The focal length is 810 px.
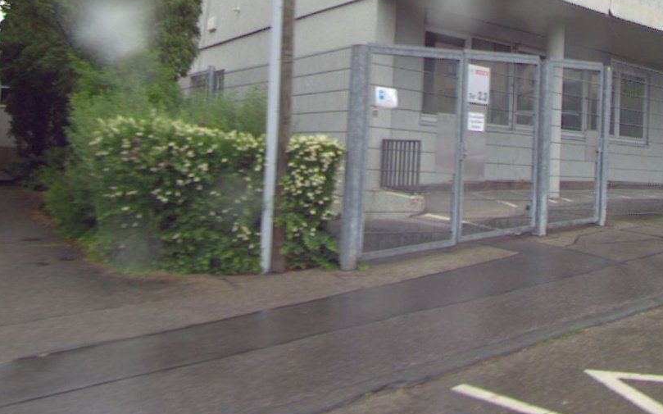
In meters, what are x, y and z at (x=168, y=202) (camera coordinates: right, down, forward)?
(-1.56, -0.05, 7.79)

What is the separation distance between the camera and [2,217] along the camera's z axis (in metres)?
11.4

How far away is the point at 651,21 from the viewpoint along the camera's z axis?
14257 mm

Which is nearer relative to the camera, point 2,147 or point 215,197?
point 215,197

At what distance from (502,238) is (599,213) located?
2077 millimetres

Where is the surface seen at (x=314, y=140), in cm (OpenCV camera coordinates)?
(-16, -61, 767)

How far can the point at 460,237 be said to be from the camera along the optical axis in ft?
29.2

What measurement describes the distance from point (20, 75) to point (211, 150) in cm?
1172

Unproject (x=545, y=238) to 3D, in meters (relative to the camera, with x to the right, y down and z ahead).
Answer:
(2.53, 0.34, 9.81)

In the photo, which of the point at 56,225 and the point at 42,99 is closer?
the point at 56,225

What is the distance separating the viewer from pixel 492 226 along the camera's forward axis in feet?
31.6

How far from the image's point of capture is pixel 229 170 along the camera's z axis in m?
7.60

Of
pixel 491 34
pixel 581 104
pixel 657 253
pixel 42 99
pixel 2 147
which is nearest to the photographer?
pixel 657 253

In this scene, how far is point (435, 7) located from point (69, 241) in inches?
285

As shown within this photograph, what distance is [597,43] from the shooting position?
16.6m

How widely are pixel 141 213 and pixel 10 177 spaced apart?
33.8ft

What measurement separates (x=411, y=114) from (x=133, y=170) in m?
6.59

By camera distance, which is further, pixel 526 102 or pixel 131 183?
pixel 526 102

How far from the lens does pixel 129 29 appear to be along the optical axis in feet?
34.3

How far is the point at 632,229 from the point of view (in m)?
10.5

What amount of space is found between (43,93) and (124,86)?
7889 millimetres

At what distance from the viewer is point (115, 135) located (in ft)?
25.9

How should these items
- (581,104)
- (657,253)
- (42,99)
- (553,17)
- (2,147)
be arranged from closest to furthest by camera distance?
(657,253) < (581,104) < (553,17) < (42,99) < (2,147)
